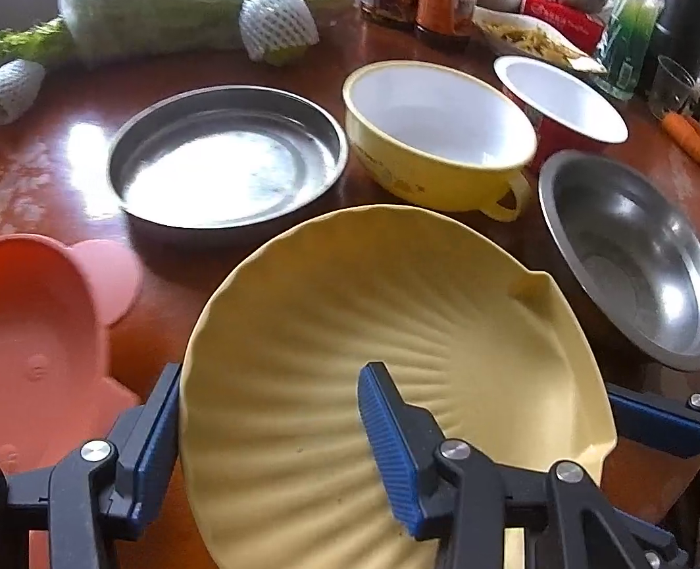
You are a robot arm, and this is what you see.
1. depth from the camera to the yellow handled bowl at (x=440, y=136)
about 25.1 cm
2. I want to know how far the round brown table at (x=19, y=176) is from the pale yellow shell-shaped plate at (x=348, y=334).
about 25.5 cm
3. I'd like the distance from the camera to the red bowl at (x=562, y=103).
about 27.7 cm
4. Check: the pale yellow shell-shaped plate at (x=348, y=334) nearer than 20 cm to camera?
yes
